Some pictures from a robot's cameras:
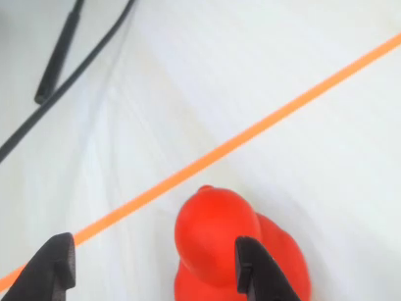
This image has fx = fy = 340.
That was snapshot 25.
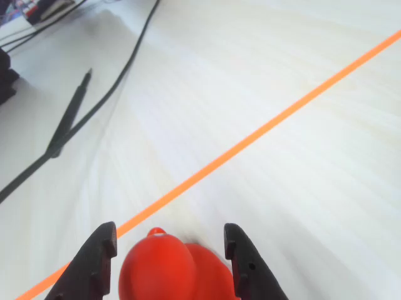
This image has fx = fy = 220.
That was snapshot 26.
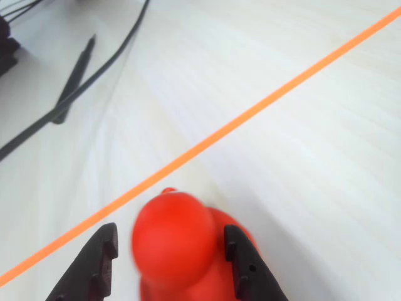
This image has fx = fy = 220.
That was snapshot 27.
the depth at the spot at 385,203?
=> 110mm.
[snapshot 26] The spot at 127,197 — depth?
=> 192mm.
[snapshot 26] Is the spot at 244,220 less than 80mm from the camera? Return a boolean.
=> False
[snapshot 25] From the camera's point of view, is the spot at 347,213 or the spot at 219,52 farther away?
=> The spot at 219,52.
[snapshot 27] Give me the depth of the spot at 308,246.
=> 111mm.
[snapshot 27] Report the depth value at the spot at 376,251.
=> 99mm.
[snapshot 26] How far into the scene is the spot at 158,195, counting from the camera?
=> 182mm.
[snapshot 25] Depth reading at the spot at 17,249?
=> 197mm.
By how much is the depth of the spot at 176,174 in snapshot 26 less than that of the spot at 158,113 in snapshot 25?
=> 49mm.
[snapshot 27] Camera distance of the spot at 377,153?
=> 127mm.
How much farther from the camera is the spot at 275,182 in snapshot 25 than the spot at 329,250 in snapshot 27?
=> 75mm.
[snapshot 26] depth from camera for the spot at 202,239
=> 143mm.
